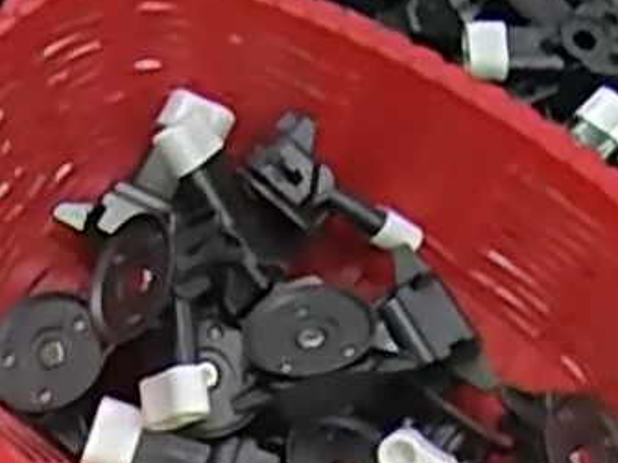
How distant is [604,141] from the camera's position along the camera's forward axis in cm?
50.6

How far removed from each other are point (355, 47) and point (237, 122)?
0.202 feet

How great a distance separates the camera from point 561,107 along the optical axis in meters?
0.532

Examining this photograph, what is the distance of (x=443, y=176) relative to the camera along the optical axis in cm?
45.7

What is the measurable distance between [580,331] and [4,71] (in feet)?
0.722

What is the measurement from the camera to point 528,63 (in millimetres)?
530

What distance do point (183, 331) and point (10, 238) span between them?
9.6 cm

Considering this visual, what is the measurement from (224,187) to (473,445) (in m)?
0.120

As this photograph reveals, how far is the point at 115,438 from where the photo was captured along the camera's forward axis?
1.350 ft

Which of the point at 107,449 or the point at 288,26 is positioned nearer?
the point at 107,449

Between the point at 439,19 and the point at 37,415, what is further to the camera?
the point at 439,19

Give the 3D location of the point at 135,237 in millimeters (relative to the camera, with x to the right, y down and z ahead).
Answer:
(-57, 2, 419)

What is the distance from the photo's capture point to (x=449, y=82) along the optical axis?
43.3 centimetres

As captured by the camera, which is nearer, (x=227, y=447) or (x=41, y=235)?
(x=227, y=447)

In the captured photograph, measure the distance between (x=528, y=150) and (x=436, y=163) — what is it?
41mm

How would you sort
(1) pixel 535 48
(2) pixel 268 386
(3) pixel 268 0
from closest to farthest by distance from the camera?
(2) pixel 268 386 → (3) pixel 268 0 → (1) pixel 535 48

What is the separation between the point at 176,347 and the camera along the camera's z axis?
1.323 feet

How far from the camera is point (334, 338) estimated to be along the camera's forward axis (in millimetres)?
411

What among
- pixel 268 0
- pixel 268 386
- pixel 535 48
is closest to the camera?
pixel 268 386

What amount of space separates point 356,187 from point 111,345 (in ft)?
0.398

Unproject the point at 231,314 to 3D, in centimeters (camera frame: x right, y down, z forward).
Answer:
(-2.6, 2.7, 42.5)

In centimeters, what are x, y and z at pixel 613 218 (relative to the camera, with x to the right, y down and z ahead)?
(9.7, -0.4, 42.2)

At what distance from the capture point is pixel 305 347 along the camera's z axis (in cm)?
41.2
